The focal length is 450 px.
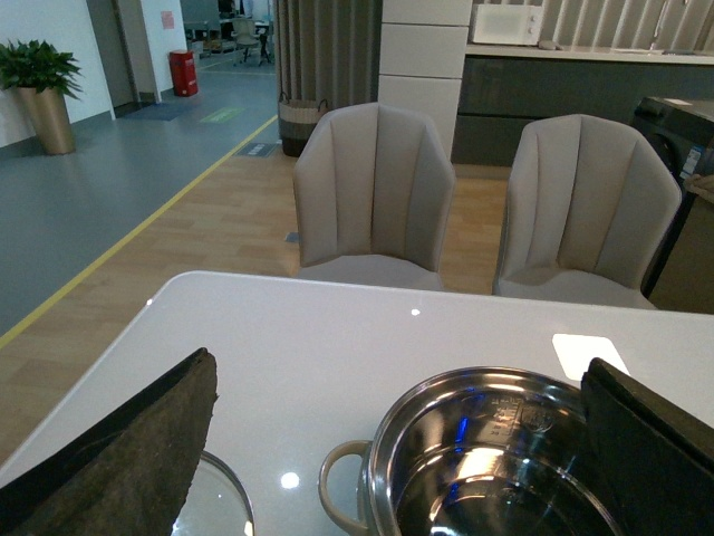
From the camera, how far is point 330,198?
1394 mm

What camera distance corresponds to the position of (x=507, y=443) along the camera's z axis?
412 mm

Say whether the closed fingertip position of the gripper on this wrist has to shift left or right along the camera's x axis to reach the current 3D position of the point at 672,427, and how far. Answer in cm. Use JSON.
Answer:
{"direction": "right", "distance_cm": 4.5}

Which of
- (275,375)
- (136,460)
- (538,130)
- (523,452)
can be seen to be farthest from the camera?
(538,130)

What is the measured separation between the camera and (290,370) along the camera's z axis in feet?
2.051

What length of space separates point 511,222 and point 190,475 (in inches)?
52.36

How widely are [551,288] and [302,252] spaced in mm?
782

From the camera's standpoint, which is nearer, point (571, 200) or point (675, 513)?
point (675, 513)

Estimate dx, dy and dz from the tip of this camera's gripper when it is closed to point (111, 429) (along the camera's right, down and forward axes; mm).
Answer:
(-49, 4, -30)

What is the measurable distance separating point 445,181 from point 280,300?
0.691 m

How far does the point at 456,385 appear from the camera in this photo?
400 millimetres

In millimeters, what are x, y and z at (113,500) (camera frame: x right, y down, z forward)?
(-36, 34, 65)

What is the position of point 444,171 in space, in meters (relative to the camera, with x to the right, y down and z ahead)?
(0.247, -0.288, 1.246)

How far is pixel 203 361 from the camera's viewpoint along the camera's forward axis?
93 millimetres

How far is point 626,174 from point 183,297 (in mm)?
1204

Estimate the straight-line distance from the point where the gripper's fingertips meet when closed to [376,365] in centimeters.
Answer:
54.7

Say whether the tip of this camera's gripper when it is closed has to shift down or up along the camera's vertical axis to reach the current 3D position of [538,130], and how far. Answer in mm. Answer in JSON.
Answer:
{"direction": "up", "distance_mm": 423}

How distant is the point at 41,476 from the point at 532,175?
1344mm

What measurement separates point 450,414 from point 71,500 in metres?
0.372

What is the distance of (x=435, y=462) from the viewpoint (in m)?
0.401

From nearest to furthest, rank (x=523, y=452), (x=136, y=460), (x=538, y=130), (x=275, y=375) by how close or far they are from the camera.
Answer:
(x=136, y=460) → (x=523, y=452) → (x=275, y=375) → (x=538, y=130)

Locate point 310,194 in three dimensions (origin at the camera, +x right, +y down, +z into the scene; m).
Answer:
(-0.138, -0.241, 1.352)

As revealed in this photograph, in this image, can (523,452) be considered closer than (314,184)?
Yes

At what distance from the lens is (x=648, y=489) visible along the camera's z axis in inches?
3.15

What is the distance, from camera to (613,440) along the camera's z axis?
8.8cm

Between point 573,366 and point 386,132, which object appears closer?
point 573,366

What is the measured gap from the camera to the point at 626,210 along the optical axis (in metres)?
1.271
